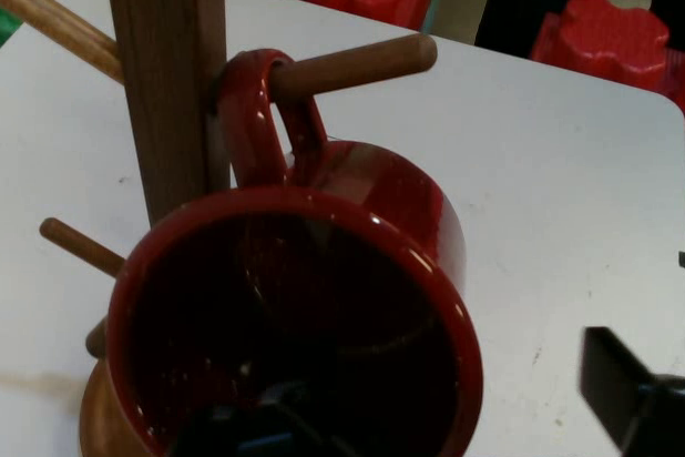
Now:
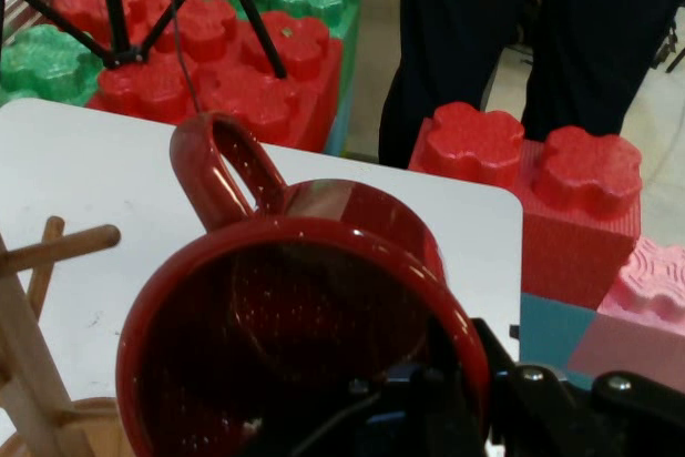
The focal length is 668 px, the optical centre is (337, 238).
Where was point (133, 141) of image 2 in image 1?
[233, 8]
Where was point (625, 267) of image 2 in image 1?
out of view
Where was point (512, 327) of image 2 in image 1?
[682, 255]
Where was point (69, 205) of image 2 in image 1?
hidden
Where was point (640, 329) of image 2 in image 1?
out of view
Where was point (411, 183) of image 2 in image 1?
[554, 81]
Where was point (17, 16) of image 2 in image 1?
out of view
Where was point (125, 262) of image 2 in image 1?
hidden
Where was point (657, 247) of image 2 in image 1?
out of view
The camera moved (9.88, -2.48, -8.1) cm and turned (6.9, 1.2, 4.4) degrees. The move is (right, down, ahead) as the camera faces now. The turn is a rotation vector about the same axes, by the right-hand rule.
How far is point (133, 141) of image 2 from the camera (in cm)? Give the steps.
Same point in image 1: (233, 8)
Lens distortion: small
With the camera's turn undone = (233, 8) rotated by (-6.9, -1.2, -4.4) degrees = (208, 103)
Disparity in x = 208 - 133 = 75 px
Pixels from centre = 208 - 337 = -129 px
Depth = (focal length · move right - pixels from centre · move ahead) / disparity = (668 · 9.88 - (-129) · (-8.1)) / 75 = (6599.84 - 1044.9) / 75 = 5554.94 / 75 = 74.1 cm
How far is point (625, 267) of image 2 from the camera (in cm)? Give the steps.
Same point in image 1: out of view, so can't triangulate
Depth by eye ≈ 94.1 cm
